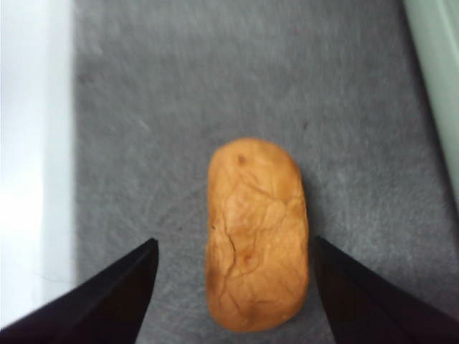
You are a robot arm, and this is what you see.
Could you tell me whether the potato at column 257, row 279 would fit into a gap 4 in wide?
yes
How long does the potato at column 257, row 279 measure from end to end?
I'd guess 8.8 cm.
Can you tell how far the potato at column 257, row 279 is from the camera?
Estimated at 13.9 cm.
